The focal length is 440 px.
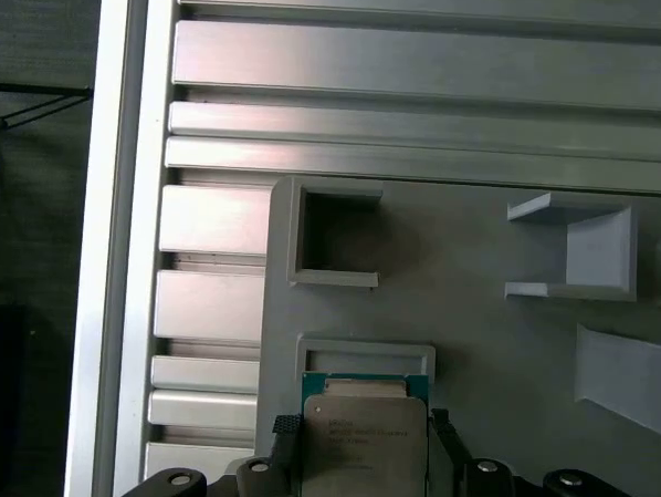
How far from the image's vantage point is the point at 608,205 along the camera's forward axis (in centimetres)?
15.9

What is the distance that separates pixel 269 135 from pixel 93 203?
89 millimetres

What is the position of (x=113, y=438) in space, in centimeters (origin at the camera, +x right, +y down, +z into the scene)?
(-10.2, 8.9, 20.3)

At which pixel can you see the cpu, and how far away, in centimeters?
(359, 447), 14.5 centimeters

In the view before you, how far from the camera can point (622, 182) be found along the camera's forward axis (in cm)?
20.3

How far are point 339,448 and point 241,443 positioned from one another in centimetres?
7.4

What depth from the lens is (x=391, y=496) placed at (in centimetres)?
14.4

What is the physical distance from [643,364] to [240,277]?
16.5cm

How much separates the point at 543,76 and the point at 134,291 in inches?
8.60

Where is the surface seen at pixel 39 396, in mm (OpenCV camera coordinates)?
(-704, 358, 1054)

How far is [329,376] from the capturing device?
15.7 cm

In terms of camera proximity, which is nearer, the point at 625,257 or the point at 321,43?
the point at 625,257

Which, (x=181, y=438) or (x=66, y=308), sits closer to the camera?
(x=181, y=438)

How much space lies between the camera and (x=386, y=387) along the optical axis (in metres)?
0.153

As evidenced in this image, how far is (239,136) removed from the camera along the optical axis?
21.0 centimetres

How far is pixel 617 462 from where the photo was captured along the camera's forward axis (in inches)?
7.47

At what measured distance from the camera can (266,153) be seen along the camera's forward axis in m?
0.208

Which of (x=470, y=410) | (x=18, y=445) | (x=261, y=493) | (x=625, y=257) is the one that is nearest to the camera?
(x=261, y=493)
